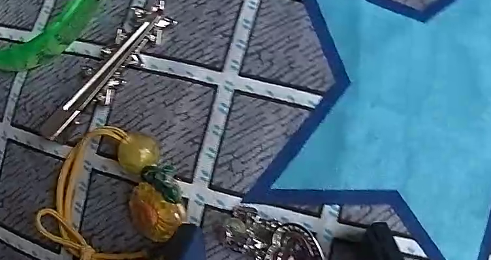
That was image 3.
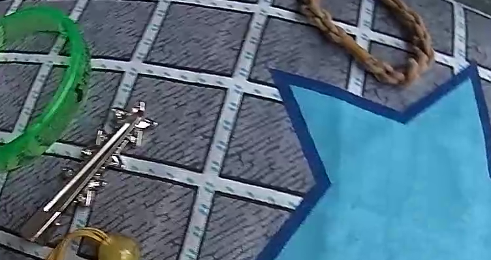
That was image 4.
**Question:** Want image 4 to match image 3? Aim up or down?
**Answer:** down

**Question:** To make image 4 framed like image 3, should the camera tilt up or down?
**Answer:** down

